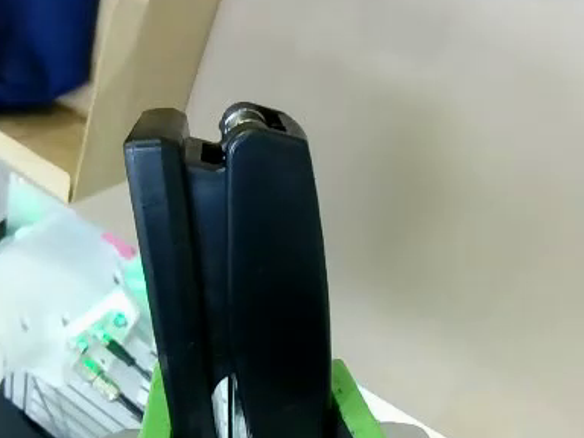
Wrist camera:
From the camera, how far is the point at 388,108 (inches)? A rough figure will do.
11 in
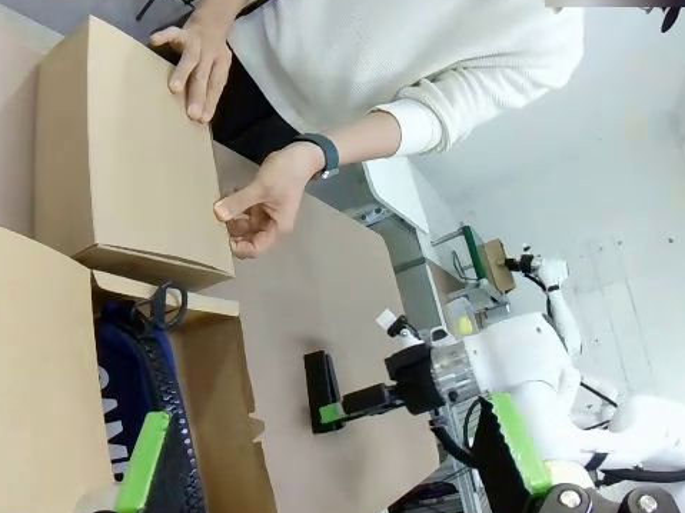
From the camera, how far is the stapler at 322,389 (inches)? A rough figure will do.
29 in
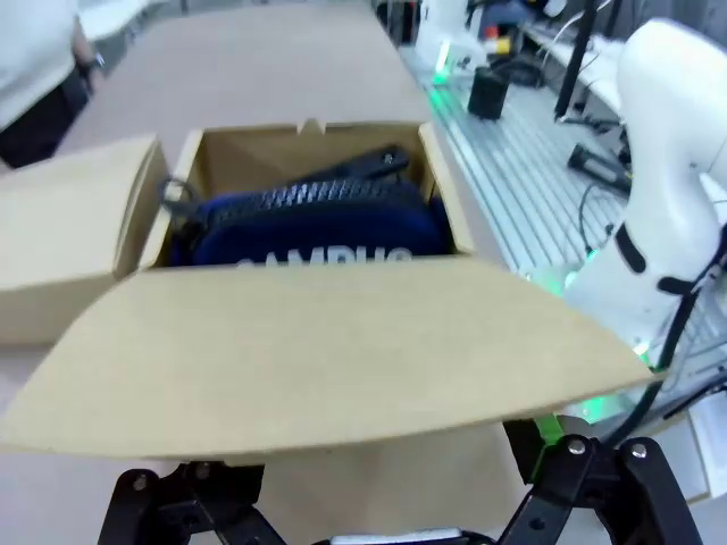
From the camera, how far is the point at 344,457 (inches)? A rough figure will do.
11 in
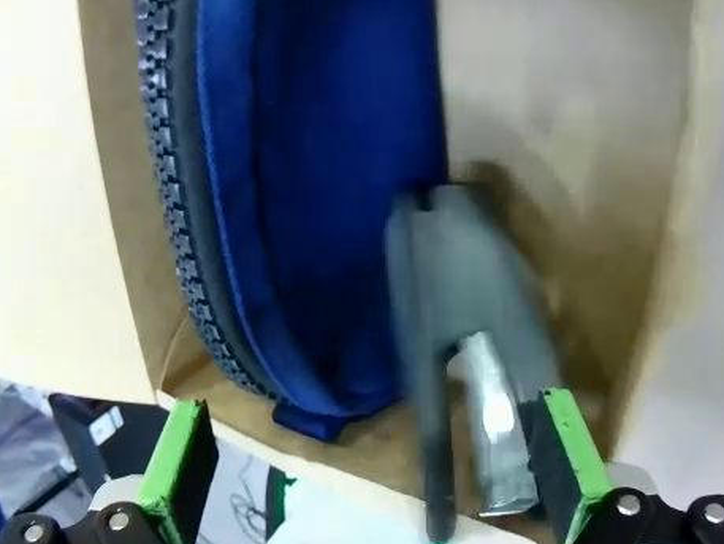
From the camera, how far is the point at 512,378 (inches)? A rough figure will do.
8 in
